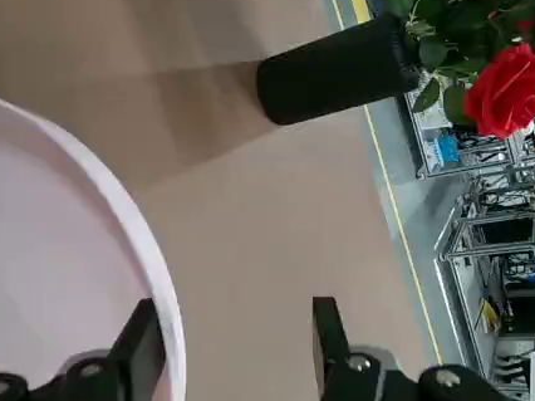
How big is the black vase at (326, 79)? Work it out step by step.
Actual size ≈ 19.3 cm
Endpoints: (261, 104), (405, 49)
Size in pixels = √((405 - 261)² + (104 - 49)²) = 154 px
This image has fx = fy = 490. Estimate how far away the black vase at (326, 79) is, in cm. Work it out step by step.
Distance = focal length · actual size / size in pixels = 490 · 19.3 / 154 = 61.4 cm
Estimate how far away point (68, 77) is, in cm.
39.3
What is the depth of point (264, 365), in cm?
52.1
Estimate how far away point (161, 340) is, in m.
0.140
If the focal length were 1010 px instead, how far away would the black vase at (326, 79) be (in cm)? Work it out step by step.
Distance = focal length · actual size / size in pixels = 1010 · 19.3 / 154 = 126.6 cm
